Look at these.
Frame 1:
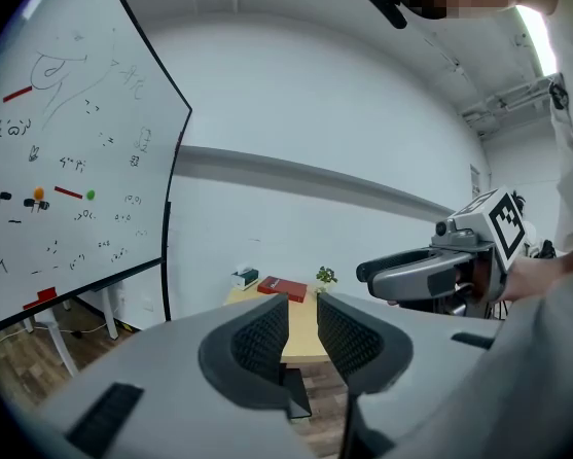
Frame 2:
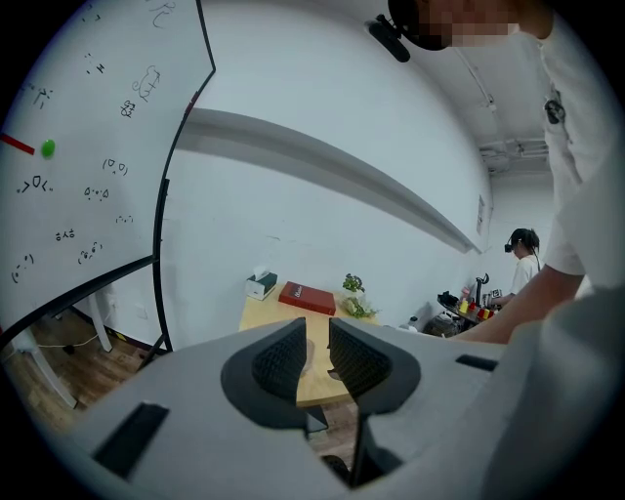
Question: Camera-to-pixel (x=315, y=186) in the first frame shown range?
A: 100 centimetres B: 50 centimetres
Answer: A: 100 centimetres

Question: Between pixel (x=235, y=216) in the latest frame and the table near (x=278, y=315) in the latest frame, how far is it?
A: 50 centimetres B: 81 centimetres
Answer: A: 50 centimetres

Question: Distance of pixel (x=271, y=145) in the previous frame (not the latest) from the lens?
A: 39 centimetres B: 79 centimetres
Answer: B: 79 centimetres

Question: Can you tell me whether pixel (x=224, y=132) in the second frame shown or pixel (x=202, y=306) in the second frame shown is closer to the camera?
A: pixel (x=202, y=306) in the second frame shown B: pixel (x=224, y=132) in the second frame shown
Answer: B: pixel (x=224, y=132) in the second frame shown

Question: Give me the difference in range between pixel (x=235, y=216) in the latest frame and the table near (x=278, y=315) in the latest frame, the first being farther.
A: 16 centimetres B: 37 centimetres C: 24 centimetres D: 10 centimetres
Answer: A: 16 centimetres

